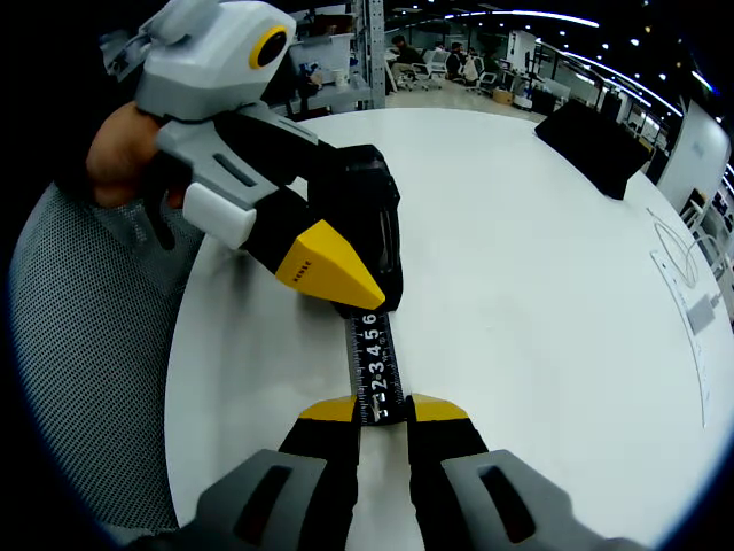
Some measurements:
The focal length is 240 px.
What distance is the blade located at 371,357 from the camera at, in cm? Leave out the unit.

12.3

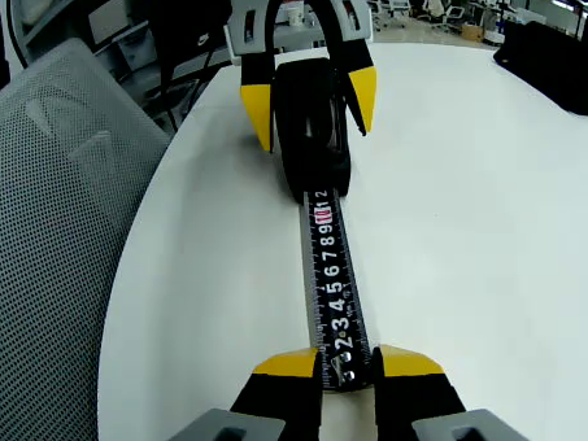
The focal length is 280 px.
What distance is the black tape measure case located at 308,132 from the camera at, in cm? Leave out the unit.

15.6

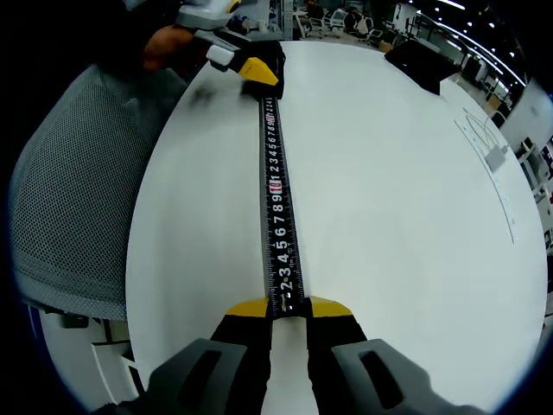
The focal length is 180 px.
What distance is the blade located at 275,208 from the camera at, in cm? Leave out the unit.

14.5

